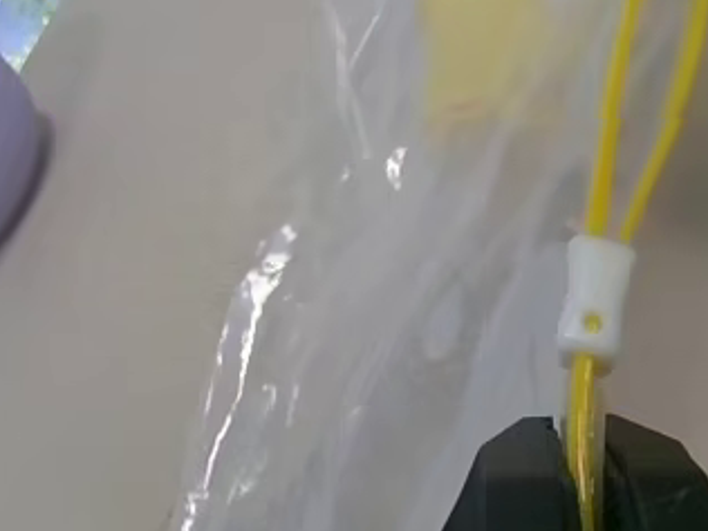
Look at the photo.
Ranking point (576,505) and point (247,406) by distance from the camera, which comes out farther?
Point (247,406)
Give me the direct distance from point (704,518) to point (393,7). Round it. Say it as you would aloud.
Nineteen centimetres
Point (393,7) or point (668,505), farther from camera?
Point (393,7)
In three-dimensional space, how far apart are point (373,19) and point (227,417)? Round it. Say it as you would aloud.
Eleven centimetres
what depth is point (704,518) at
Round it. Say it as you would aloud.
Seven centimetres
10 centimetres — is point (373,19) closer than that to the camera? Reply YES or NO.
NO
I want to know how far point (576,505) is from point (247,406). Round it. Say it as you would aloud.
Fifteen centimetres
From the camera, how far is point (227,417)? Round it. Say it as you would aloud.
Twenty-one centimetres
